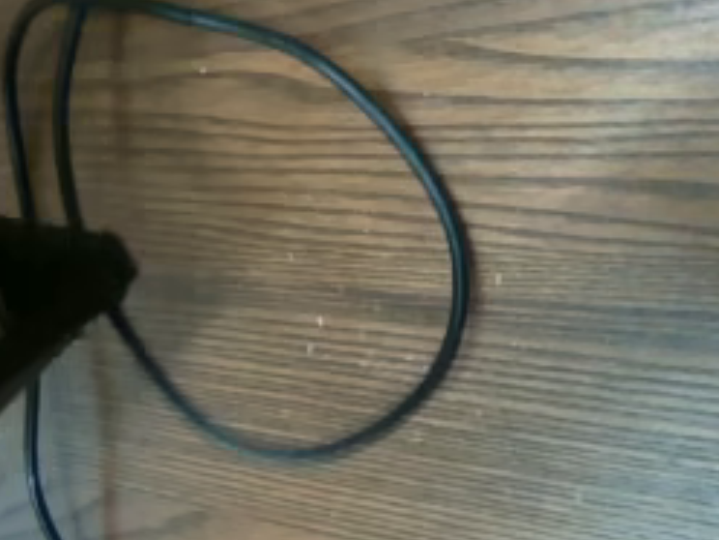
Prompt: camera distance: the point at x=10, y=489 less than the point at x=297, y=236? (yes/no)
Response: no

Prompt: What distance separates the point at x=108, y=393 from the camera? Measure in mm.
Response: 366mm

Prompt: Does the point at x=360, y=480 appear deeper in the image than the point at x=91, y=477? (yes/no)
Response: no

Prompt: How far off is the point at x=468, y=361 from whoever took this picture? Measure in mm.
Response: 282mm

Prompt: I want to know how far the point at x=207, y=355 is from the camera. Measure in mm.
Response: 335mm

Prompt: What's the straight distance from the point at x=10, y=489 over to the point at x=207, y=355? Measure in mm.
Response: 140mm

